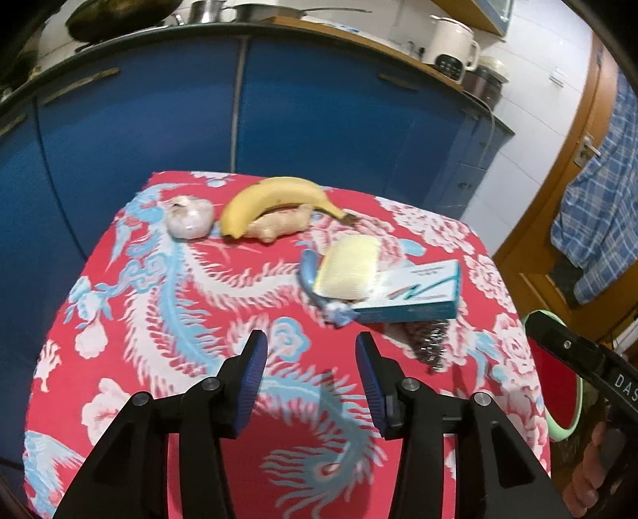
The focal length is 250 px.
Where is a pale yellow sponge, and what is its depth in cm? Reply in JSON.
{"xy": [347, 267], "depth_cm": 21.2}
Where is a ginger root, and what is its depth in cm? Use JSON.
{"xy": [278, 225], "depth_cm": 25.4}
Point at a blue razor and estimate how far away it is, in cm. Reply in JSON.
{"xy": [311, 279], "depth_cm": 21.9}
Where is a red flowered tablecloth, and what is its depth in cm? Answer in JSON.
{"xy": [179, 303], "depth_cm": 19.1}
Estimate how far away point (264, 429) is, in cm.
14.2
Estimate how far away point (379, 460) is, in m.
0.14
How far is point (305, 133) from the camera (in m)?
0.46
